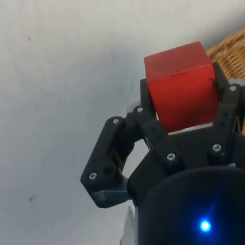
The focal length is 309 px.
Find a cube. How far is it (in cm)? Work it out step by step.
Position in the image: (181, 81)
Endpoints: (151, 96), (215, 78)
Size in the image = sqrt((215 - 151)**2 + (96 - 78)**2) = 66 px
Actual size ~ 4.2 cm
Distance = focal length * actual size / size in the image = 309 * 4.2 / 66 = 19.7 cm
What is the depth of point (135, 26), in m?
0.365
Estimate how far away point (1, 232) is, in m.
0.509
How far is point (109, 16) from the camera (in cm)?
35.6
